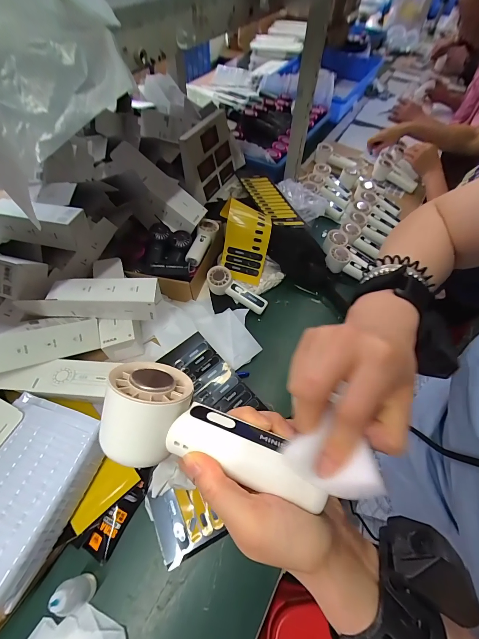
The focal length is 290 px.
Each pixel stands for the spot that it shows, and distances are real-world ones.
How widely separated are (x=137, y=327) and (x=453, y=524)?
576 millimetres

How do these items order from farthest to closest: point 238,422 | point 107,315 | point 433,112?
point 433,112
point 107,315
point 238,422

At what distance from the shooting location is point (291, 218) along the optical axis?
30.98 inches

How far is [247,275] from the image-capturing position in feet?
2.387

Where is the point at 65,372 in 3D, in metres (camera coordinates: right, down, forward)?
(-0.307, 0.093, 0.512)

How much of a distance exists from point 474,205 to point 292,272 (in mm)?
476

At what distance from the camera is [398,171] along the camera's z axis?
1003mm

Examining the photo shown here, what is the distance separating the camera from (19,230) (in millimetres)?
568

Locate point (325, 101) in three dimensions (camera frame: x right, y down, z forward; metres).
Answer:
(0.399, -1.003, 1.340)

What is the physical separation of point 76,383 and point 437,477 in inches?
20.89

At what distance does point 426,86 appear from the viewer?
4.630 ft

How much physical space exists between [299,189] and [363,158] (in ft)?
1.510

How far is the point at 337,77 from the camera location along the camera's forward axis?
1.607 metres

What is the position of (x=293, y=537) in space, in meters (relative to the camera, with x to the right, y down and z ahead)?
(0.029, 0.116, 0.155)

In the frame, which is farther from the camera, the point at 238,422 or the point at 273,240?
the point at 273,240

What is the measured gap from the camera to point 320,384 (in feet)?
0.548

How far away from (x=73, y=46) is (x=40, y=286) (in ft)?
1.377

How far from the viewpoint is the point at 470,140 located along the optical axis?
1.096 meters

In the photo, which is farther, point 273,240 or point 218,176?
point 218,176

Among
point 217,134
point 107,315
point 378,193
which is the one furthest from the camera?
point 378,193

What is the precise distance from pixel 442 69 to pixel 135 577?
2802 mm

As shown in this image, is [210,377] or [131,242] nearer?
[210,377]

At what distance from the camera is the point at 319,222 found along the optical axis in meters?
0.889
